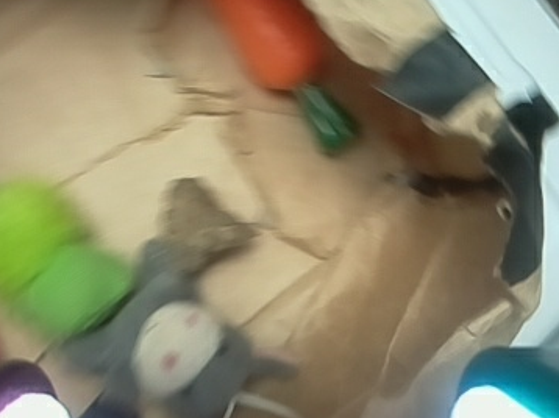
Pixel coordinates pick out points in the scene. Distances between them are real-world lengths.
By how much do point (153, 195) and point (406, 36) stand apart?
12.6 cm

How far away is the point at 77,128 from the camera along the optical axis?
21.1 centimetres

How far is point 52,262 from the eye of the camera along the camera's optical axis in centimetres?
16.3

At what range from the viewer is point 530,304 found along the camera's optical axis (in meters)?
0.117

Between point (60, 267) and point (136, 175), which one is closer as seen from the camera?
point (60, 267)

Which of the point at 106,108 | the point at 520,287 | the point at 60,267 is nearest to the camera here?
the point at 520,287

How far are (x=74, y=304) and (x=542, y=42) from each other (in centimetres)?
24.5

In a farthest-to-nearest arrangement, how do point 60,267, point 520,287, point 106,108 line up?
point 106,108 > point 60,267 > point 520,287

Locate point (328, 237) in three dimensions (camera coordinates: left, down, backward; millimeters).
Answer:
(-21, 12, -223)

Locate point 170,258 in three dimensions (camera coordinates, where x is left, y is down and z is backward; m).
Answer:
(0.040, 0.018, -0.188)

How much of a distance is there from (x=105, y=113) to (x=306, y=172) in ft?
0.294

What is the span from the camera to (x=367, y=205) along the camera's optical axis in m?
0.226

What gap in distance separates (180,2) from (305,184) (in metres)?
0.096

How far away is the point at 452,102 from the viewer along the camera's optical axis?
12.5 cm

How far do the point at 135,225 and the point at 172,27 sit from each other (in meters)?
0.087

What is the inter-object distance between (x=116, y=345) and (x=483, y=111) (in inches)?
5.27

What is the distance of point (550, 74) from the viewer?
25.4 cm

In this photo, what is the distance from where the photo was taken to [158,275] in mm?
183

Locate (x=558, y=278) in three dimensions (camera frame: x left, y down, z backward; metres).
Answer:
(-0.130, 0.032, -0.242)

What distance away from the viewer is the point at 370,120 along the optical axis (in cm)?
22.4

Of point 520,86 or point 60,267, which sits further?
point 520,86

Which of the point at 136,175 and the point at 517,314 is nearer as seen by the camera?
the point at 517,314

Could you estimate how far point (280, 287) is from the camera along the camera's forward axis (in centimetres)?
21.5
